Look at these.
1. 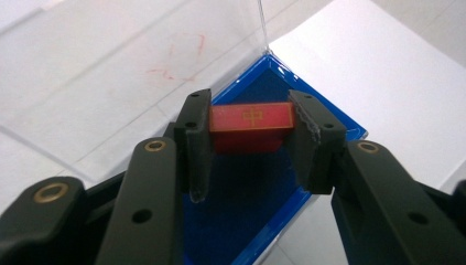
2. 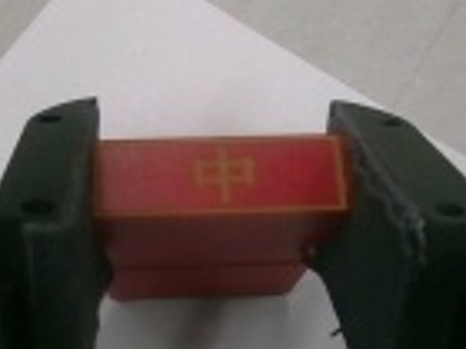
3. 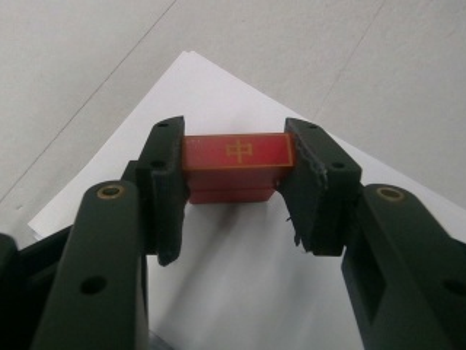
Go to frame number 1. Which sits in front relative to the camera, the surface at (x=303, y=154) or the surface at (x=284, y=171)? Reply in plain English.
It looks like the surface at (x=303, y=154) is nearer.

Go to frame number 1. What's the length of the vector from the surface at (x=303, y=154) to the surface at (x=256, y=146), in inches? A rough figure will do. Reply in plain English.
My estimate is 1 inch.

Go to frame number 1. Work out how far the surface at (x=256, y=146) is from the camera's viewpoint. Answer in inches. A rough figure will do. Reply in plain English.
Looks like 5 inches.

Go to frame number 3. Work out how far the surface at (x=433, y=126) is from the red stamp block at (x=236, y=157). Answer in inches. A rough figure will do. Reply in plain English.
Close to 4 inches.

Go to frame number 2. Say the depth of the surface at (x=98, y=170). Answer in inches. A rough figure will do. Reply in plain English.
About 4 inches.

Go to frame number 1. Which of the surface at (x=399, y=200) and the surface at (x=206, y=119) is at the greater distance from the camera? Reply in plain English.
The surface at (x=206, y=119) lies farther out.

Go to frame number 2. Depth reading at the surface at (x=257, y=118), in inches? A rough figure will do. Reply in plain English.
That's 6 inches.

